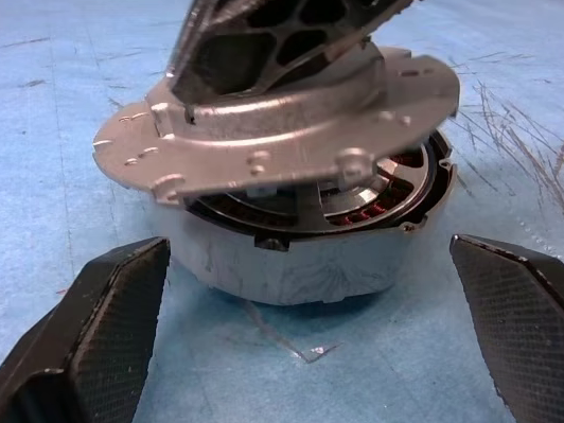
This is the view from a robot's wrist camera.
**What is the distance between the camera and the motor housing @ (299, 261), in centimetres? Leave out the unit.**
10

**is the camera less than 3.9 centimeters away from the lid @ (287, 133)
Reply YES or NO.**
NO

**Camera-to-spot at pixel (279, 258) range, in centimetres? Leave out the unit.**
10

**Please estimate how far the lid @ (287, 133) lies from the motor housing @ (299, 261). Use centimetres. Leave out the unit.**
3

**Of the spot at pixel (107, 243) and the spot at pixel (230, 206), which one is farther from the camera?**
spot at pixel (107, 243)

